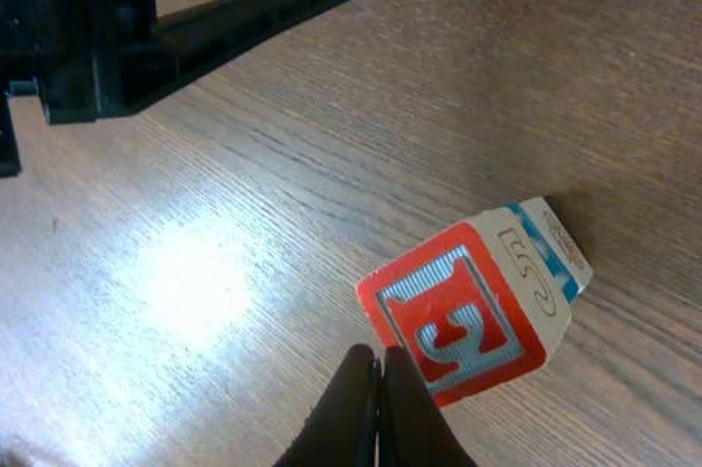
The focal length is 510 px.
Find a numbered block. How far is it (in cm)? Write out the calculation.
Position in the image: (463, 303)
Edge pixels: (428, 241), (508, 379)
Apparent span = sqrt((508 - 428)^2 + (379 - 241)^2) = 160 px
True span: about 3.0 cm
Distance = focal length * true span / apparent span = 510 * 3.0 / 160 = 9.6 cm
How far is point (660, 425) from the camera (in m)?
0.16
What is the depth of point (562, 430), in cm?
17.5
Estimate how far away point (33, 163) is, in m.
0.33
